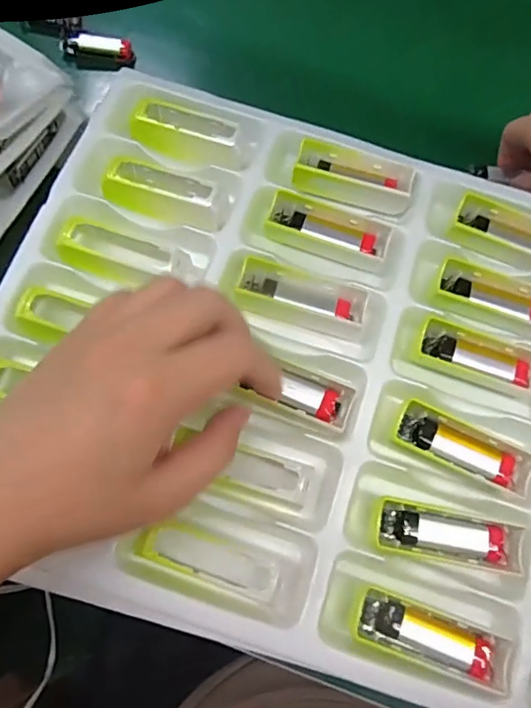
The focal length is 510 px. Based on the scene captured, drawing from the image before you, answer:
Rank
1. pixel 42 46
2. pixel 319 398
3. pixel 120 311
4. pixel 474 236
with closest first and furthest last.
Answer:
pixel 120 311, pixel 319 398, pixel 474 236, pixel 42 46

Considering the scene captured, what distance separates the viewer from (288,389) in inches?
11.66

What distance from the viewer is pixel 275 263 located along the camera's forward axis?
0.316 m

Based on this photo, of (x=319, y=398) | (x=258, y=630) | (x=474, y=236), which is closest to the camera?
(x=258, y=630)

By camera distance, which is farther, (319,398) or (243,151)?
(243,151)

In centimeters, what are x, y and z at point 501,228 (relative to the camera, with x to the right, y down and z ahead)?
(15.8, -8.4, 34.3)

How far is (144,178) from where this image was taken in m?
0.342

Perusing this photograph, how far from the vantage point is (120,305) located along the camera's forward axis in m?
0.225

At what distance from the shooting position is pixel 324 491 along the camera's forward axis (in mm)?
295

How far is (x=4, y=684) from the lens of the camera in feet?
2.328

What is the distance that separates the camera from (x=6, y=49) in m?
0.426

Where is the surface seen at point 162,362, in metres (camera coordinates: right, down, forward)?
(-0.041, 0.003, 0.204)

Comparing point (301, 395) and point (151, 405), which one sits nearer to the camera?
point (151, 405)

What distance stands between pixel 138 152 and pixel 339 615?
1.017 feet

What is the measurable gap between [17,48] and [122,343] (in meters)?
0.363

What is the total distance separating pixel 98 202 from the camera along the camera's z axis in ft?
1.078

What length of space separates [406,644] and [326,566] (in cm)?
5.5

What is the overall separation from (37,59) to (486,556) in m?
0.491

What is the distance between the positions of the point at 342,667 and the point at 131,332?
0.645 feet

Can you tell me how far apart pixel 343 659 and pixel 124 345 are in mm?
192

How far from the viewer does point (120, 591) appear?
0.266 m

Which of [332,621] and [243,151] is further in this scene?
[243,151]

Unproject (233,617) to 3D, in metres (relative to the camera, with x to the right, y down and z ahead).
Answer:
(-0.016, 0.135, 0.264)
